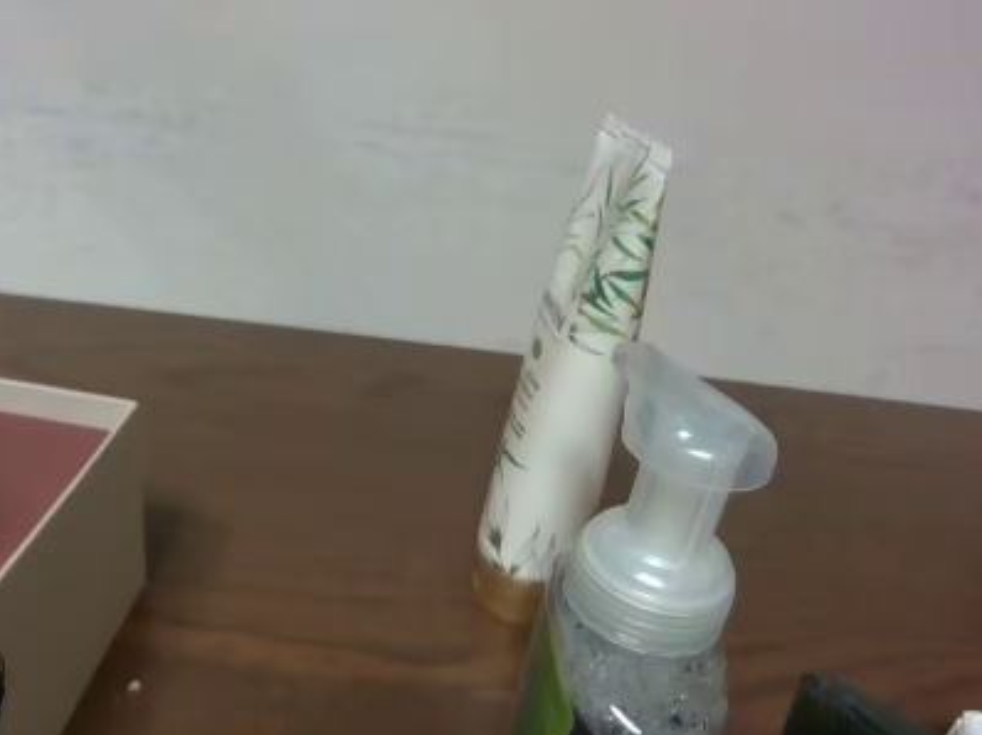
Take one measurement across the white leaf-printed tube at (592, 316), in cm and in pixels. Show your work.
Actual span ≈ 20.5 cm
Endpoints: (507, 620), (643, 136)
Span in pixels = sqrt((643 - 507)^2 + (620 - 136)^2) = 503 px
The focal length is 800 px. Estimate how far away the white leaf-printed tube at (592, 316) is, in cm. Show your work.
Depth = focal length * actual span / span in pixels = 800 * 20.5 / 503 = 32.6 cm
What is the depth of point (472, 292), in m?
0.588
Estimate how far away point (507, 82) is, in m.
0.512
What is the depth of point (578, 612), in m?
0.205
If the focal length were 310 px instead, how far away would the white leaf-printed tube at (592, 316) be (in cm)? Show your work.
Depth = focal length * actual span / span in pixels = 310 * 20.5 / 503 = 12.6 cm
